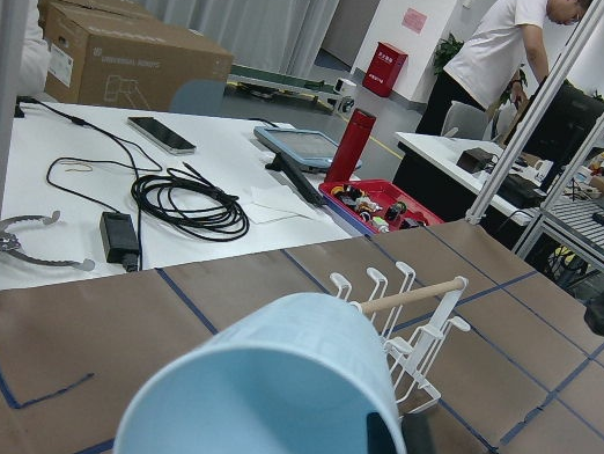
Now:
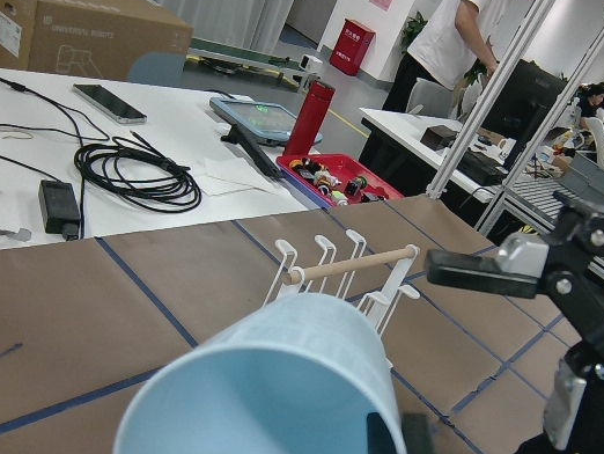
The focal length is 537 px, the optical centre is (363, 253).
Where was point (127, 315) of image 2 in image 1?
[188, 345]
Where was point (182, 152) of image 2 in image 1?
[230, 181]
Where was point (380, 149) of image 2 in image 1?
[415, 173]
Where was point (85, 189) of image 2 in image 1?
[141, 219]
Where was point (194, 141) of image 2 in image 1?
[241, 170]
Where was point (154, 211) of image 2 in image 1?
[206, 240]
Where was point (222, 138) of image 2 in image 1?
[267, 166]
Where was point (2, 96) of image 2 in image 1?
[64, 130]
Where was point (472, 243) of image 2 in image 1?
[514, 270]
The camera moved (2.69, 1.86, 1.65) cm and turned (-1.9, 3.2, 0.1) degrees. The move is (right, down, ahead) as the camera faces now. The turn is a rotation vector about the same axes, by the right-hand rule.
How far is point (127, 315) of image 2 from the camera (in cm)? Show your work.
Match in image 1: (188, 345)
Lens distortion: small
Corrected for the turn = (188, 345) rotated by (1.9, -3.2, -0.1) degrees = (155, 329)
Shift in x = 155 - 127 = 28 px
Pixels from centre = 155 - 363 = -208 px
Depth = (focal length · move right - pixels from centre · move ahead) / shift = (537 · 2.69 - (-208) · 1.65) / 28 = (1444.53 - (-343.2)) / 28 = 1787.73 / 28 = 63.8 cm
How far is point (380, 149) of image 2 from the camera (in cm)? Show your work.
Match in image 1: (415, 173)
Lens distortion: small
Corrected for the turn = (415, 173) rotated by (1.9, -3.2, -0.1) degrees = (385, 155)
Shift in y = 155 - 149 = 6 px, too small to triangulate
Depth by eye ≈ 227.7 cm
